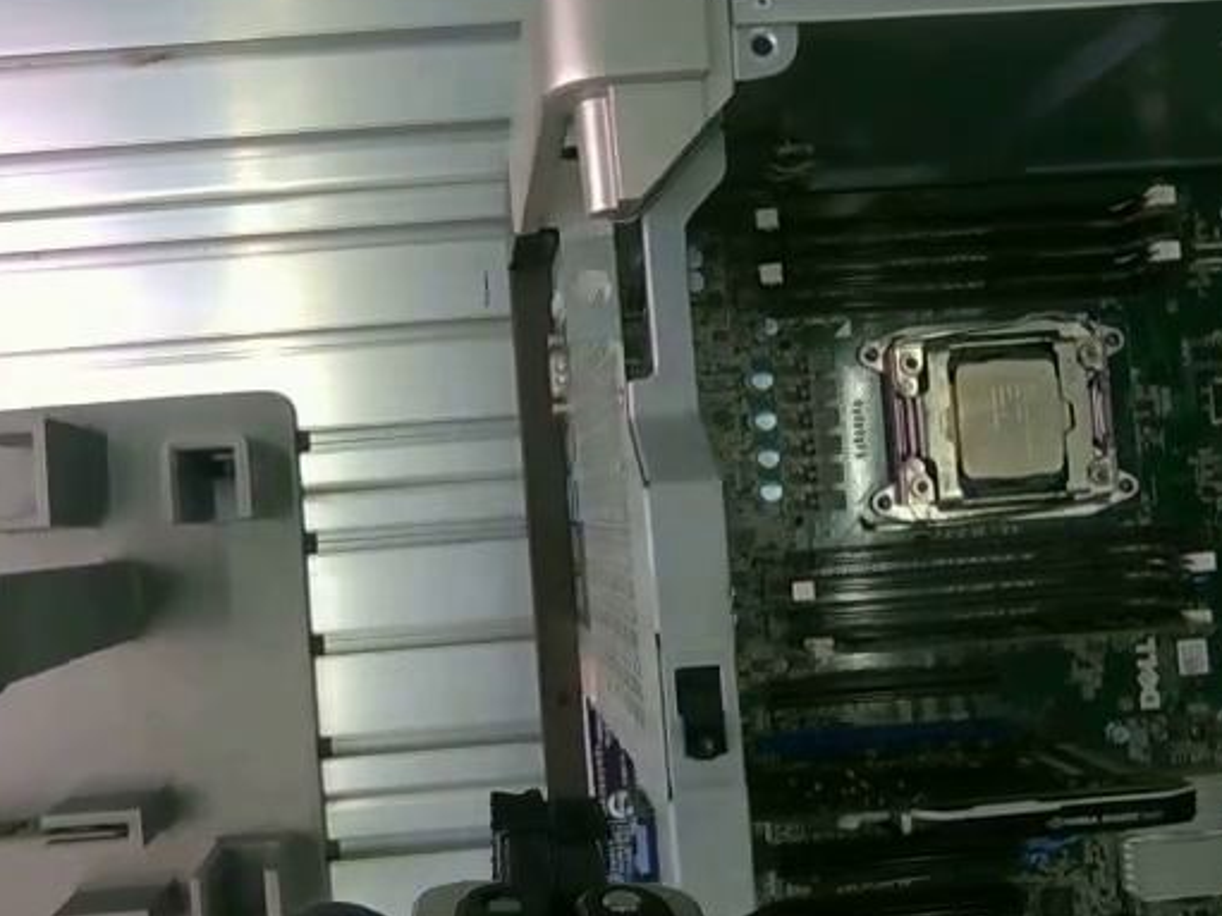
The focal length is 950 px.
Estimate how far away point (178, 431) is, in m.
0.363
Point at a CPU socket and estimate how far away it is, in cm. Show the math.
Position in the image: (998, 424)
Endpoints: (889, 428), (1111, 411)
Span in the image = √((1111 - 889)² + (428 - 411)²) = 223 px
Physical span ≈ 8.6 cm
Depth = focal length × physical span / span in the image = 950 × 8.6 / 223 = 36.6 cm
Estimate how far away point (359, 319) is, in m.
0.372
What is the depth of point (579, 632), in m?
0.346
